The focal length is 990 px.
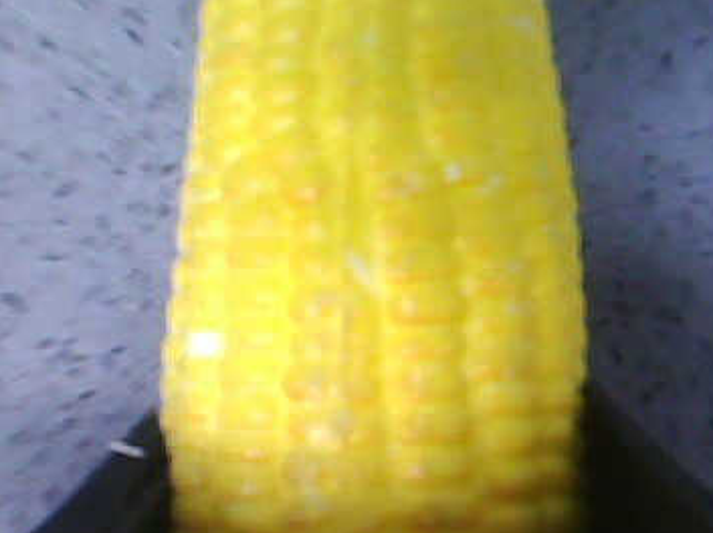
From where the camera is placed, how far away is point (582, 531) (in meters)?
0.102

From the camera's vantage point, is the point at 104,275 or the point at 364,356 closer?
the point at 364,356

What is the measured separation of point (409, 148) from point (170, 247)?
73mm

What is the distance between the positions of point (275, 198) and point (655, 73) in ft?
0.312

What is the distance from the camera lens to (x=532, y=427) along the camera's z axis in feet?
0.310

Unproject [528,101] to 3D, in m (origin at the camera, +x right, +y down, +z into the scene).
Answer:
(0.018, -0.017, 0.103)

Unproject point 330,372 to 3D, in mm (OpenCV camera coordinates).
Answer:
(-2, 10, 90)

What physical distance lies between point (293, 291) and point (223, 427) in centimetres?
1.4

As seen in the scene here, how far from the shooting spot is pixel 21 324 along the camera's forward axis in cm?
15.7

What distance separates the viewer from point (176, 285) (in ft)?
0.336

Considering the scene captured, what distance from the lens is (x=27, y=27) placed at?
0.159 m

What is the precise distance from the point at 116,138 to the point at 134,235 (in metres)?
0.016

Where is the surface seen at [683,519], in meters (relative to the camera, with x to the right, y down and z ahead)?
(0.028, 0.022, 0.087)

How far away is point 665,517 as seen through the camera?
0.088m

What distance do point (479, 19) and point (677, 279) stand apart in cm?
7.9

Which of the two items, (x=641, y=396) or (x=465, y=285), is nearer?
(x=465, y=285)

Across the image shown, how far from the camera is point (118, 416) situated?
0.157 meters

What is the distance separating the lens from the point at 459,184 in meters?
0.095

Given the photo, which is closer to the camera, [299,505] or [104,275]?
[299,505]

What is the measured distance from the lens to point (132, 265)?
0.520 ft

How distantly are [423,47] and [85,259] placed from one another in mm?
80
